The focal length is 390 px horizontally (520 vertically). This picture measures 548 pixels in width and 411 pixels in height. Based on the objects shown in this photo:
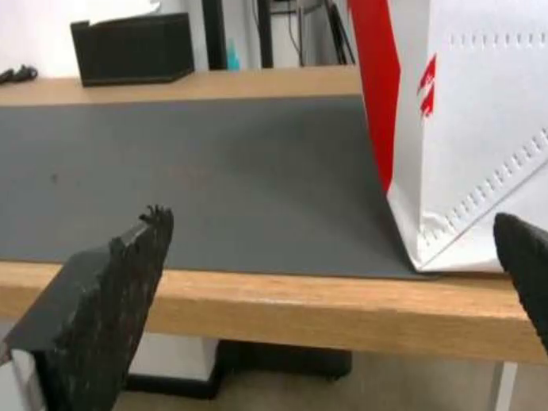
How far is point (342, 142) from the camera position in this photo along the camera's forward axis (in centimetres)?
44.1

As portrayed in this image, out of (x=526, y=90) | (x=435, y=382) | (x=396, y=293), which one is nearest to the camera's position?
(x=526, y=90)

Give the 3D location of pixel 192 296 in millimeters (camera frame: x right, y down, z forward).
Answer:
(-54, 46, 261)

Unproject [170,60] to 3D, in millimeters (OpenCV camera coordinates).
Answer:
(-205, -216, 798)

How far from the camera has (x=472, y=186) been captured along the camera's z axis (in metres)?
0.219

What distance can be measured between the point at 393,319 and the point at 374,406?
982mm

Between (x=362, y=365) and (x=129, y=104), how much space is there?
3.055ft

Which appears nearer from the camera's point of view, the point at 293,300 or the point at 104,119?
the point at 293,300

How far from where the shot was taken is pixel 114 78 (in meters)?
0.818

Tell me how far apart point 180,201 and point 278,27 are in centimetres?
163.4

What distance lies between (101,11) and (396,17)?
871mm

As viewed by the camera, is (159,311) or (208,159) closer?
(159,311)

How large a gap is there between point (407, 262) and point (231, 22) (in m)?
1.169

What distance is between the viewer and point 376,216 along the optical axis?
308 mm

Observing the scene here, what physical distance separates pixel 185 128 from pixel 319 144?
18.6 cm

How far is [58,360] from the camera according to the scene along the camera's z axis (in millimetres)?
75

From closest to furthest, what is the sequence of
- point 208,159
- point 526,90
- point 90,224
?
point 526,90 → point 90,224 → point 208,159

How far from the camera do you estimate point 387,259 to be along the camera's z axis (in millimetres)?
262

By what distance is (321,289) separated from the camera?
250 mm

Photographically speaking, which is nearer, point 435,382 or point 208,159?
point 208,159

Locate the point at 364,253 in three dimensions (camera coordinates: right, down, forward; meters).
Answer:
(0.065, 0.026, 0.269)

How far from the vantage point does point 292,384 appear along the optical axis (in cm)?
120.3

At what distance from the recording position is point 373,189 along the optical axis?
0.344 m
